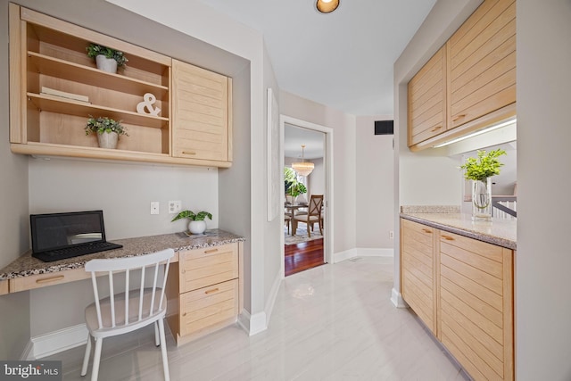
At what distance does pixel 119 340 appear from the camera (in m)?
1.69

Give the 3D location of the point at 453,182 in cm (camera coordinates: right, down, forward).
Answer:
(165, -8, 219)

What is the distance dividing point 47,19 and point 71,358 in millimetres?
2148

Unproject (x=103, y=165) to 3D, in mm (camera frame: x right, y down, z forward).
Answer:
(-1400, -192, 1707)

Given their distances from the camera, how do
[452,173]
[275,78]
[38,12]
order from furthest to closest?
[275,78]
[452,173]
[38,12]

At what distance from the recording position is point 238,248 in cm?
185

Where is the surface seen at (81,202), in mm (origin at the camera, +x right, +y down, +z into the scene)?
(-1494, 92, 1631)

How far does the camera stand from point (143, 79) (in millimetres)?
1849

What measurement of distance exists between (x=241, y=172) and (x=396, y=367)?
177 centimetres

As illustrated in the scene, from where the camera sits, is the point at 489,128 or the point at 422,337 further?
the point at 422,337

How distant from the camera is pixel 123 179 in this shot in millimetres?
1785

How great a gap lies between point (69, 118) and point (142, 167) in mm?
547

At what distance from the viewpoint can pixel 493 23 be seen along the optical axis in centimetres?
118

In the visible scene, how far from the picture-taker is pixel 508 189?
161 inches

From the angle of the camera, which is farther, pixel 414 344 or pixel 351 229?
pixel 351 229

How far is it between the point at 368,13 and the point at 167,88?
1.61 metres

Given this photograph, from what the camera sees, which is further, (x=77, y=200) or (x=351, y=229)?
(x=351, y=229)

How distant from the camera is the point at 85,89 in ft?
5.37

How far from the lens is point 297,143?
6129 millimetres

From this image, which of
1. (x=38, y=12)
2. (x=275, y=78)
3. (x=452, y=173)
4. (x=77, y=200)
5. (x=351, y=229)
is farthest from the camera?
(x=351, y=229)

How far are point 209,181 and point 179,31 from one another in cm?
121

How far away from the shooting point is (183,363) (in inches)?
58.6

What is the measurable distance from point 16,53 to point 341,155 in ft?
11.3
